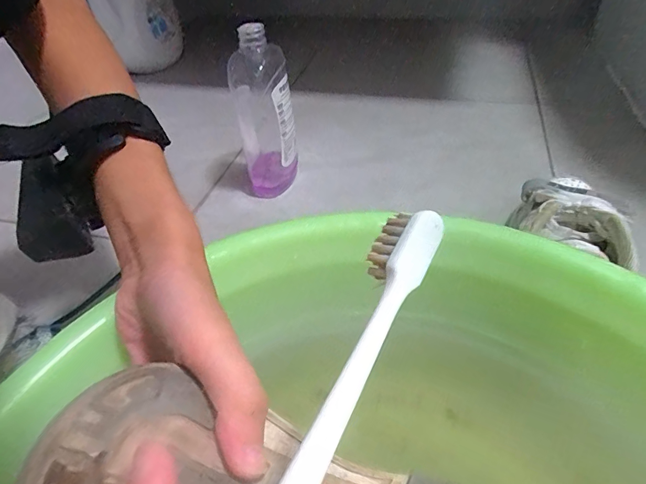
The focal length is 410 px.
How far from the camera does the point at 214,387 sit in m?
0.144

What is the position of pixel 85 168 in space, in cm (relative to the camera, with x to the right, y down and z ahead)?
(-12.7, -3.9, 21.9)

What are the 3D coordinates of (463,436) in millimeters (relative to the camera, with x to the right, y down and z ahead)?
(88, 121, 255)

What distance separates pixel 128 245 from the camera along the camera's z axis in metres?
0.199

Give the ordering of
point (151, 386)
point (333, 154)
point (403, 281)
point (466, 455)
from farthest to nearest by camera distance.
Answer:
1. point (333, 154)
2. point (466, 455)
3. point (151, 386)
4. point (403, 281)

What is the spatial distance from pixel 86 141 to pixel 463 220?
213mm

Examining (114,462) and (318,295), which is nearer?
(114,462)

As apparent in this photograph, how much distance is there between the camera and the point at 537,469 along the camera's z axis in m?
0.234

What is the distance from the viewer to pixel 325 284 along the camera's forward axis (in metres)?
0.257

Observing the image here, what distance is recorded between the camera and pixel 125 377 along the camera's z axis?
0.471ft

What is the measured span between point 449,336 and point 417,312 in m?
0.024

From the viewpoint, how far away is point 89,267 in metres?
0.423

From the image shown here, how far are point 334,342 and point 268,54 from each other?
311 millimetres

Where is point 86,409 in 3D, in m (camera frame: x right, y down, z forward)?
(-0.076, 0.054, 0.132)

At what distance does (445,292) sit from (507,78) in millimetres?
509

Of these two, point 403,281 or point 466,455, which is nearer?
point 403,281

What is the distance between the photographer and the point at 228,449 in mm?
135

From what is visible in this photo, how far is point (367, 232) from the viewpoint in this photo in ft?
0.804

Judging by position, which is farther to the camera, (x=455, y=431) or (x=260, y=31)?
(x=260, y=31)

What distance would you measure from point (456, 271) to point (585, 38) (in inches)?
13.70

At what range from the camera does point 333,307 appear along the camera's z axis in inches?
10.52

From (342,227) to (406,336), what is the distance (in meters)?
0.087

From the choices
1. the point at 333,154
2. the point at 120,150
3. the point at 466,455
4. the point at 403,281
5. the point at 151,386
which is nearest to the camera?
the point at 403,281
